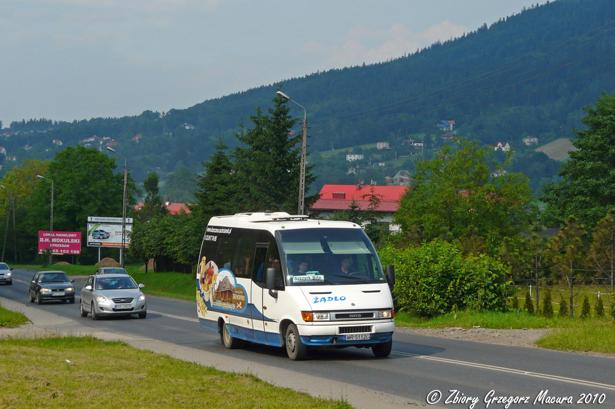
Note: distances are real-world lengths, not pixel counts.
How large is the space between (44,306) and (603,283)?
3133 centimetres

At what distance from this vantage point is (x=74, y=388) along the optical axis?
9.20m

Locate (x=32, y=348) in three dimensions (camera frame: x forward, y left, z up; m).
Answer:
(14.12, 5.31, -2.78)

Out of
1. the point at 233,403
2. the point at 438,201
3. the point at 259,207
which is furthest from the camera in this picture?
the point at 438,201

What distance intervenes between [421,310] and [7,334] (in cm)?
1189

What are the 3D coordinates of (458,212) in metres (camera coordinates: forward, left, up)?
(55.78, -11.53, -0.62)

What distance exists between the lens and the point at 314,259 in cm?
1380

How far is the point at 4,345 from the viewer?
47.1ft

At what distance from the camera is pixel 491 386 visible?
10422mm

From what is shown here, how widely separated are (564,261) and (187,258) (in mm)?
32165

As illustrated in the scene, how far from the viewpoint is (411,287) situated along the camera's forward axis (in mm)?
23078

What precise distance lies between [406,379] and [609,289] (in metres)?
29.0

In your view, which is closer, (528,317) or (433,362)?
(433,362)

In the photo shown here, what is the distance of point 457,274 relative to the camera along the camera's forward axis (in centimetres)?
2205

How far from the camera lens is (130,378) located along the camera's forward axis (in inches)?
401

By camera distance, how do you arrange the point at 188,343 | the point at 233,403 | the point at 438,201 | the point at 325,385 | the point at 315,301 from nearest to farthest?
the point at 233,403
the point at 325,385
the point at 315,301
the point at 188,343
the point at 438,201

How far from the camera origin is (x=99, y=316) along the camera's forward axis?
2612cm

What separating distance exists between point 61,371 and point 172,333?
10.2 m

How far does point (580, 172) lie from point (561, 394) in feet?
172

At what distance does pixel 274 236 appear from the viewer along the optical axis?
46.8 feet

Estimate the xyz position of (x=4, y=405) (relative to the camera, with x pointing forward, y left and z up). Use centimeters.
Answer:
(800, 331, -220)

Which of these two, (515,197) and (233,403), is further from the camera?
(515,197)

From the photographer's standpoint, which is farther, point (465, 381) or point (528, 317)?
point (528, 317)
